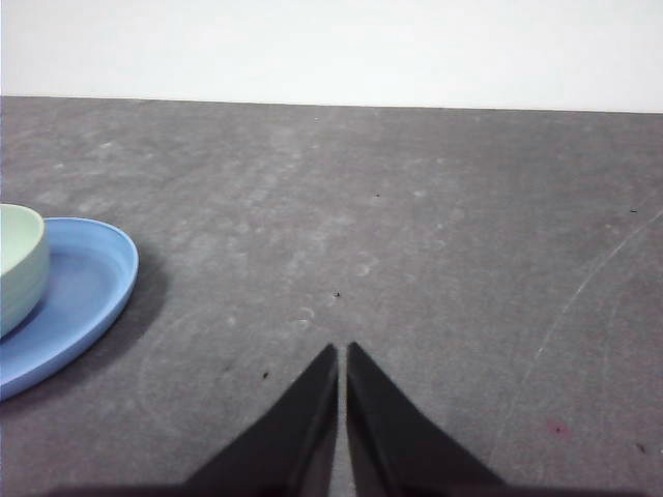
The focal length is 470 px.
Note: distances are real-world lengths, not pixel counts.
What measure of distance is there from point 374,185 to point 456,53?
0.981 feet

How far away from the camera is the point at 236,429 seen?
0.247 m

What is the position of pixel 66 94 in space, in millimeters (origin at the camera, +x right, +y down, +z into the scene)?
(-480, -269, 826)

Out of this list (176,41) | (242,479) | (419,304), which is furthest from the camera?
(176,41)

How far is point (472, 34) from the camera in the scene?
64.1cm

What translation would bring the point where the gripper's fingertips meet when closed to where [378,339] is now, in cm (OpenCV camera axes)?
(2.4, 2.9, 17.5)

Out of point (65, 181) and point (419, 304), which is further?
point (65, 181)

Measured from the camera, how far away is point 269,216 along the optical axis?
439mm

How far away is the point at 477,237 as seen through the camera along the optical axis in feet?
1.292

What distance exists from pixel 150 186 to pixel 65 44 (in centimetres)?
45.5

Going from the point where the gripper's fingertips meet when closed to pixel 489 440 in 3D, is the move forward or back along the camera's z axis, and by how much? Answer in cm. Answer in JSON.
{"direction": "forward", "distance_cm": 11.3}

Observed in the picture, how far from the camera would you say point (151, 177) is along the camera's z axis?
527 mm

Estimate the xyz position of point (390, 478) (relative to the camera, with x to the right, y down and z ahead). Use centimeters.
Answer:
(0.7, 3.4, 6.9)

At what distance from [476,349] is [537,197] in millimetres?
224

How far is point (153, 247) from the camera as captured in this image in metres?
0.402

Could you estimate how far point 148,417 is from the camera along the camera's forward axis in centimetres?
25.6

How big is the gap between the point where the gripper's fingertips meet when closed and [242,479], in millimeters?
58

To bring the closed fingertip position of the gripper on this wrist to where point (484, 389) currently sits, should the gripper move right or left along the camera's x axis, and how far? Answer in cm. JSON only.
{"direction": "right", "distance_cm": 8.0}

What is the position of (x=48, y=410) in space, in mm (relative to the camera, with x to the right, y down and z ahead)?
(-163, 92, 262)

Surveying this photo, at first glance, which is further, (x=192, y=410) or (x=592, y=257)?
(x=592, y=257)

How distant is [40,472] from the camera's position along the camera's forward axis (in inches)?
9.06

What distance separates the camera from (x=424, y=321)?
0.311 meters

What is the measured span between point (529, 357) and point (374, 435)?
230 millimetres

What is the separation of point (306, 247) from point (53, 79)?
0.697 m

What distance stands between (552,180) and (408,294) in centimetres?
24.3

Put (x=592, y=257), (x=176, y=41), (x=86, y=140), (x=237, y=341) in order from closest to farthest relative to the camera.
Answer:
(x=237, y=341) → (x=592, y=257) → (x=86, y=140) → (x=176, y=41)

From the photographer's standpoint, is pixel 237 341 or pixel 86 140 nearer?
pixel 237 341
